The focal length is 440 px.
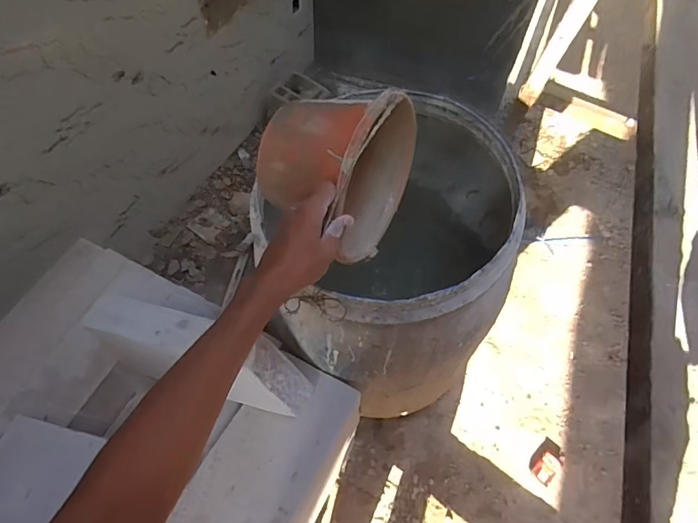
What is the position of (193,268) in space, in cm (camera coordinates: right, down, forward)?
(-61.7, 2.6, 175.8)

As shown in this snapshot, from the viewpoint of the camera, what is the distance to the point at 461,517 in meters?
1.37

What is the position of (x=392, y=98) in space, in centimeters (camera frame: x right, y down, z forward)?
(5.4, -20.5, 56.1)

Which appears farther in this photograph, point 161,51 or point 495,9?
point 495,9

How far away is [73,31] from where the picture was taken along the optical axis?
126.7cm

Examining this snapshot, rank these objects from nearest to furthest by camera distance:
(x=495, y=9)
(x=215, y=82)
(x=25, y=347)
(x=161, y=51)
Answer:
(x=25, y=347)
(x=161, y=51)
(x=215, y=82)
(x=495, y=9)

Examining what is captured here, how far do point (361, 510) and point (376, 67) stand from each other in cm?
225.9

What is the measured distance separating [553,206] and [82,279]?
1.98 meters

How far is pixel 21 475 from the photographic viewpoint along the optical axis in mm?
861

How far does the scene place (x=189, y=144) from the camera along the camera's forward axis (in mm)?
1861

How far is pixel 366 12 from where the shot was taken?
2.47m

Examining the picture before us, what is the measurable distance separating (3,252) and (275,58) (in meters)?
1.45

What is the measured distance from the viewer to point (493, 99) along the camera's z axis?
228.5 centimetres

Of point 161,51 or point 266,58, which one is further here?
point 266,58

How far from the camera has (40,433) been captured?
0.90 meters

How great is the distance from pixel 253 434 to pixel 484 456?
35.32 inches

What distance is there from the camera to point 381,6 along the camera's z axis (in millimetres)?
2417

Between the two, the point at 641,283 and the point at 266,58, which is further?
the point at 266,58

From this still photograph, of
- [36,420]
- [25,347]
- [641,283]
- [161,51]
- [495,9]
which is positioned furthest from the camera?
[495,9]

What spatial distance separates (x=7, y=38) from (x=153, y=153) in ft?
1.96

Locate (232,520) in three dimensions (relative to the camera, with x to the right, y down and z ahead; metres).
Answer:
(-0.209, 0.463, 0.795)

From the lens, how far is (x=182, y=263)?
5.816ft

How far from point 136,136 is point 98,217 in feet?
1.03
